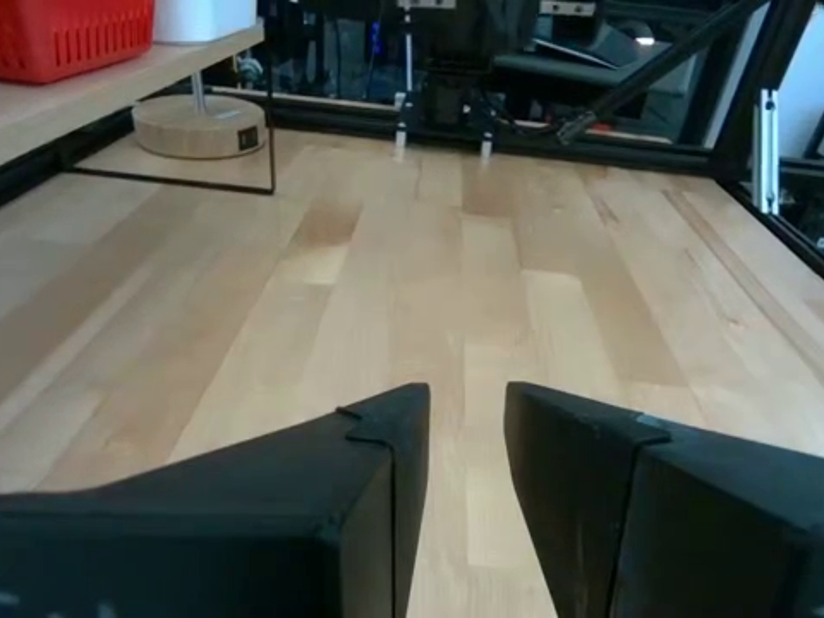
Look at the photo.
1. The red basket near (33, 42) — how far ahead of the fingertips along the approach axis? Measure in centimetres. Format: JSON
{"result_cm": 16.2}
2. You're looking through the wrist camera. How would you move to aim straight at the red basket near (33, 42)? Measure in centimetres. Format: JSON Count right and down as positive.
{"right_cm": -17.4, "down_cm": -8.5}
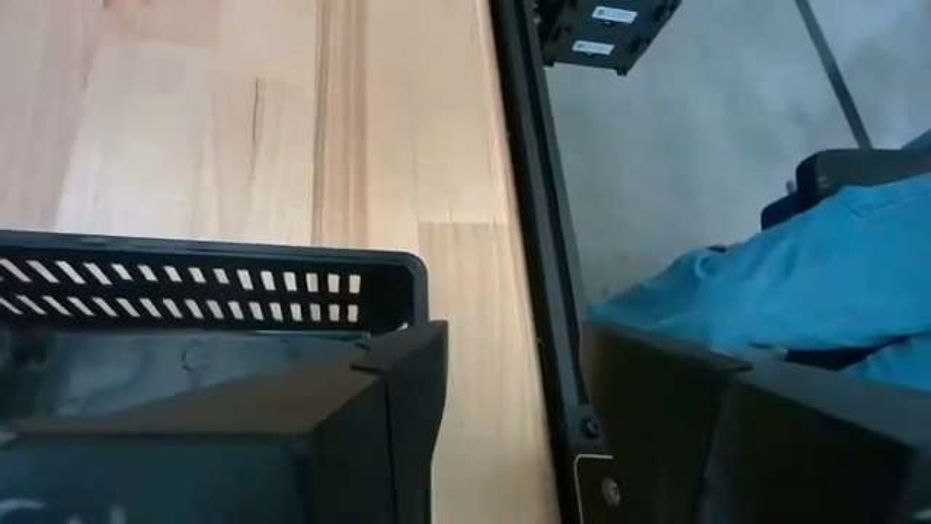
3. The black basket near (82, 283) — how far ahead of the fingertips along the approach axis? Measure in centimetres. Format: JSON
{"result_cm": 6.2}
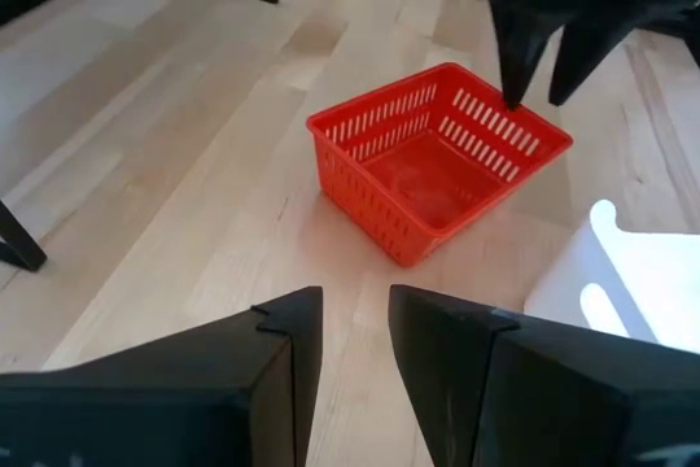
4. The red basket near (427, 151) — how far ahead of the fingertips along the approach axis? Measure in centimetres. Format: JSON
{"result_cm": 26.2}
